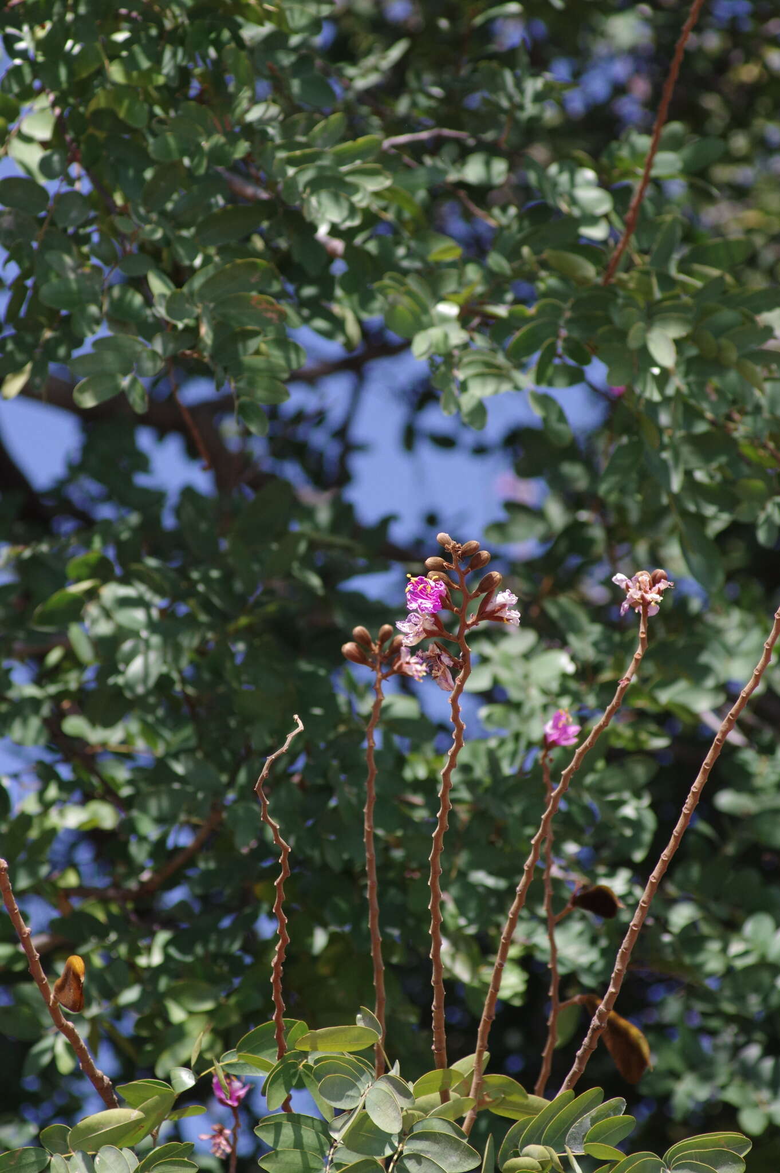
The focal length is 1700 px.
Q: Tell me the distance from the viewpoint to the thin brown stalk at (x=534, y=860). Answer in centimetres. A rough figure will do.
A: Roughly 76 centimetres.
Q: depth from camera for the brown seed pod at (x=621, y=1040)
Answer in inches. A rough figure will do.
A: Maybe 34 inches.
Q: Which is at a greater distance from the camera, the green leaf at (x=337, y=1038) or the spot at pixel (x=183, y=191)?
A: The spot at pixel (x=183, y=191) lies farther out.
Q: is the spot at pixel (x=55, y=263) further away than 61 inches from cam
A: No
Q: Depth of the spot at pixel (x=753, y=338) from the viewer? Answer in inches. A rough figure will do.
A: 44 inches or so.
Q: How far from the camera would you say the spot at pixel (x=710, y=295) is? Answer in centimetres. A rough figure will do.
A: About 115 centimetres.
